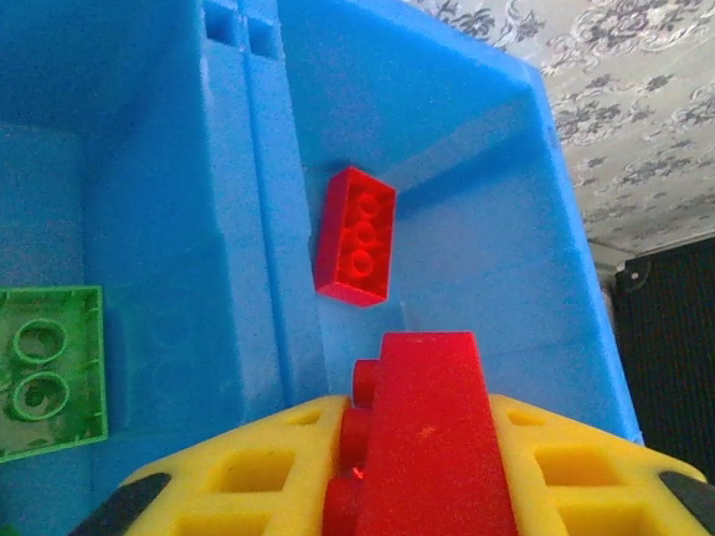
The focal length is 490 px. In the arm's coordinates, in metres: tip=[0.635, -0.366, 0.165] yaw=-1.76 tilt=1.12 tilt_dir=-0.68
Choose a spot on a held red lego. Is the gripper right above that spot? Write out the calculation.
Held red lego: pixel (428, 395)
Spot straight below the gripper: (340, 431)
Gap right in the picture ≈ -0.009 m (as if seen from straight overhead; perspective puts the point's pixel right of the landing spot)
Gap up in the picture ≈ 0.002 m
Picture right, in the arm's axes = (cos(yaw), sin(yaw)) = (cos(-1.76), sin(-1.76)) = (-0.188, -0.982)
Picture up, in the arm's axes = (-sin(yaw), cos(yaw)) = (0.982, -0.188)
Move = gap right * picture right + gap up * picture up = -0.009 * (-0.188, -0.982) + 0.002 * (0.982, -0.188) = (0.004, 0.008) m
Target = tip + move = (0.635, -0.366) + (0.004, 0.008) = (0.639, -0.358) m
Distance to move = sqrt(0.004^2 + 0.008^2) = 0.009 m
Lined up (within 0.02 m)? 0.009 < 0.02, so yes
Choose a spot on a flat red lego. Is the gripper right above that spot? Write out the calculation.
Flat red lego: pixel (356, 236)
Spot straight below the gripper: (340, 431)
Gap right in the picture ≈ 0.059 m
Gap up in the picture ≈ 0.099 m
Picture right, in the arm's axes = (cos(yaw), sin(yaw)) = (cos(-1.76), sin(-1.76)) = (-0.188, -0.982)
Picture up, in the arm's axes = (-sin(yaw), cos(yaw)) = (0.982, -0.188)
Move = gap right * picture right + gap up * picture up = 0.059 * (-0.188, -0.982) + 0.099 * (0.982, -0.188) = (0.086, -0.077) m
Target = tip + move = (0.635, -0.366) + (0.086, -0.077) = (0.721, -0.443) m
Distance to move = sqrt(0.086^2 + (-0.077)^2) = 0.115 m
Lined up (within 0.02 m)? 0.115 >= 0.02, so no
